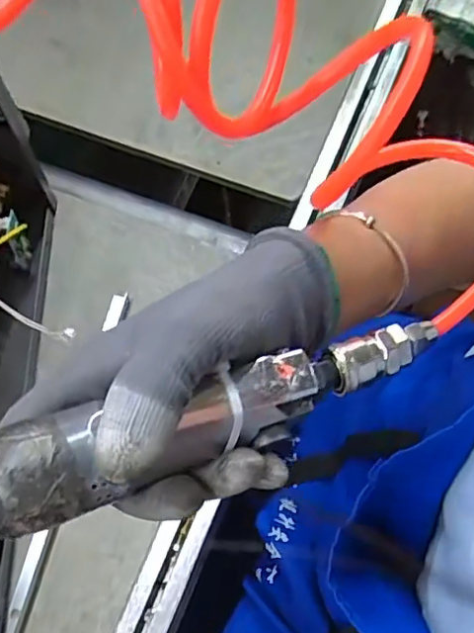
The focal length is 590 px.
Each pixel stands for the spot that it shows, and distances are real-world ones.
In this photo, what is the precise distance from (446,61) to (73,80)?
1.267 feet

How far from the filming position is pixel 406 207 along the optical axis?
37.2 cm

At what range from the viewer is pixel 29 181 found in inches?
22.02

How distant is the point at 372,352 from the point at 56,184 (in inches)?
17.98

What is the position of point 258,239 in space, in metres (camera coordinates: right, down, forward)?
(0.010, -0.030, 0.280)

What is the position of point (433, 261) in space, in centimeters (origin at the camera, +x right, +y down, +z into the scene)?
(12.6, -3.0, 39.8)

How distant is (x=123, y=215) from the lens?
0.61m

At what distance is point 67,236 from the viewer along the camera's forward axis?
0.60 m

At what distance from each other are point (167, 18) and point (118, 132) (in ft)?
1.32

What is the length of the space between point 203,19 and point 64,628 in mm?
420

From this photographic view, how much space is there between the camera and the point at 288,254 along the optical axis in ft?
0.88

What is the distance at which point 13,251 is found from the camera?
0.54 metres

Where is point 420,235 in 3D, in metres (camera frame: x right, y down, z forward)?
(0.113, -0.044, 0.385)

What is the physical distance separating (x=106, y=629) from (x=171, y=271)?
1.044 feet

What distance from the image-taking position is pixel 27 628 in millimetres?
437

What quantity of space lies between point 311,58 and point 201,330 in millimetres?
509

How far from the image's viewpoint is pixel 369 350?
258 mm

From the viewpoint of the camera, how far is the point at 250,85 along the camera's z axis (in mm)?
684
